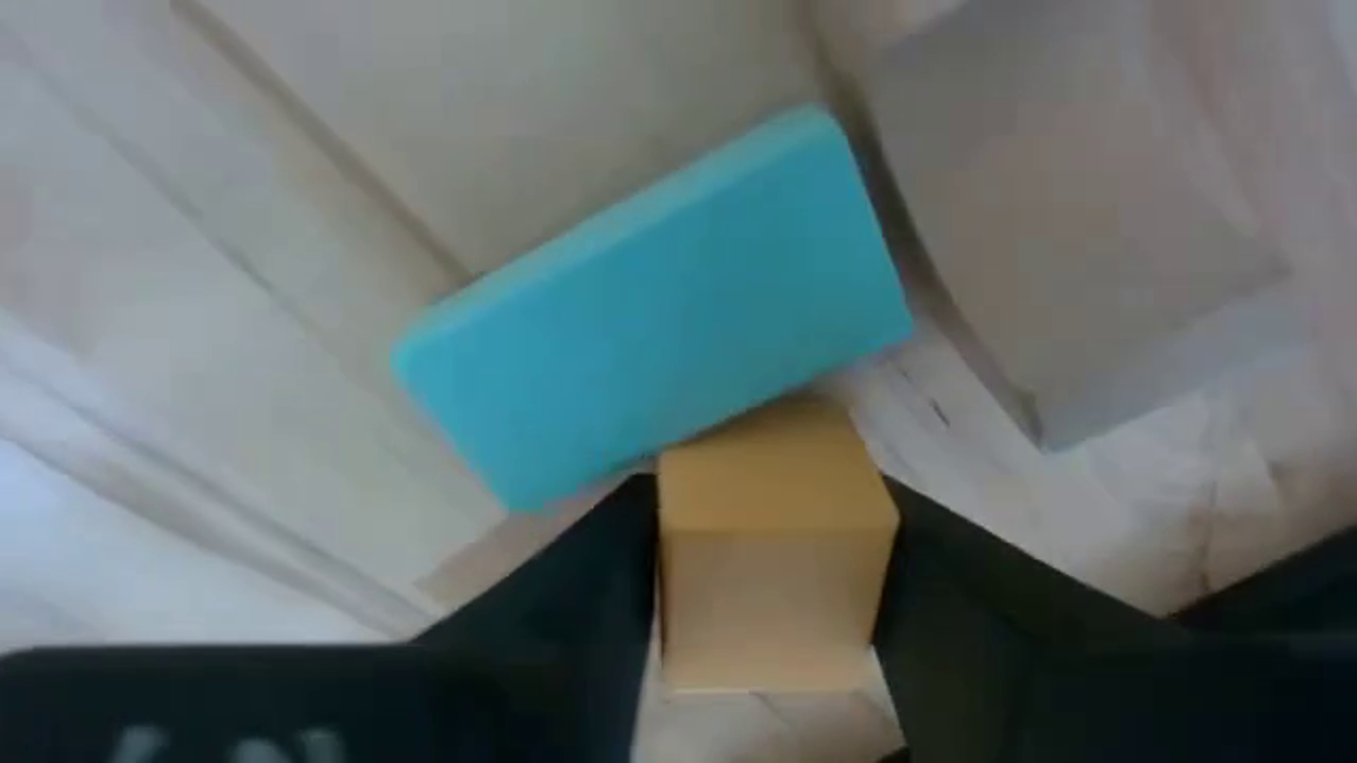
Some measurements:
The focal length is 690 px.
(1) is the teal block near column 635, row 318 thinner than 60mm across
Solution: yes
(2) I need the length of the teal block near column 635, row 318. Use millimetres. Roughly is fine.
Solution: 55mm
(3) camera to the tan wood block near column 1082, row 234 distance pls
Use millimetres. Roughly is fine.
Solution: 91mm
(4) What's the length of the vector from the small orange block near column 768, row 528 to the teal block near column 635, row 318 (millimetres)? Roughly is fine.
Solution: 29mm
